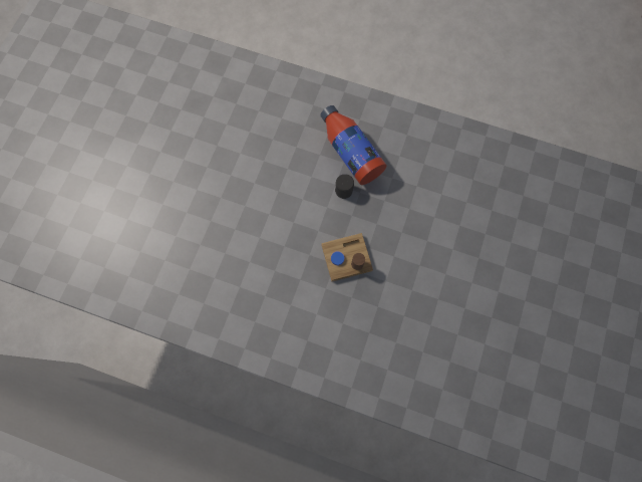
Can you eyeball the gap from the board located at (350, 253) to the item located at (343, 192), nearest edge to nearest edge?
Around 7 cm

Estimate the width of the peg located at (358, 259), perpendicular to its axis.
Around 2 cm

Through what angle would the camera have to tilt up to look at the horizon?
Around 74 deg

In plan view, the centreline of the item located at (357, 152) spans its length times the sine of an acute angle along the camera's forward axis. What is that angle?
Around 57 deg

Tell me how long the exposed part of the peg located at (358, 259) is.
Around 3 cm

